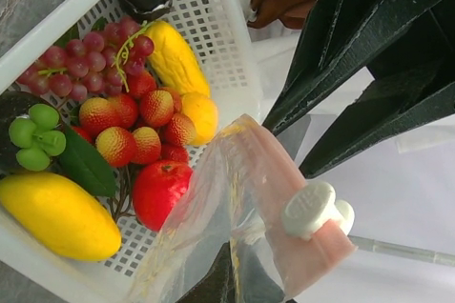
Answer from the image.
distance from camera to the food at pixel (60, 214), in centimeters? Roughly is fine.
32
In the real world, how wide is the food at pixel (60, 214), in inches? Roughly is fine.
2
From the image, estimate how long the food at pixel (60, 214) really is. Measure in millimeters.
112
